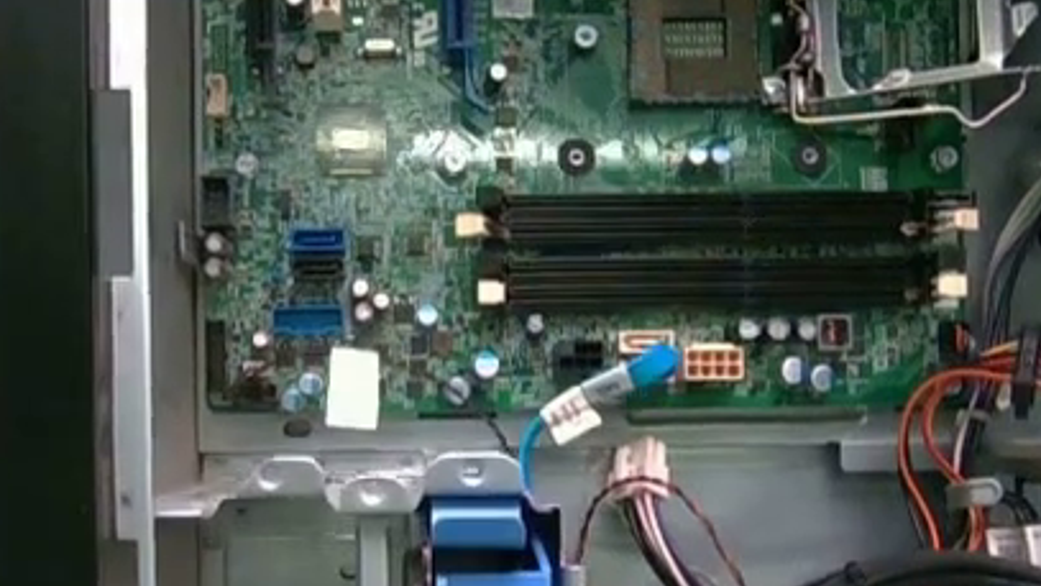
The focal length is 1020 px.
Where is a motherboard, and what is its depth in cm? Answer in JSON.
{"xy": [510, 149], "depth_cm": 32.5}
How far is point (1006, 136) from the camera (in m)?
0.336
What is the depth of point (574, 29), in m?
0.326
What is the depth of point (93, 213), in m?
0.169
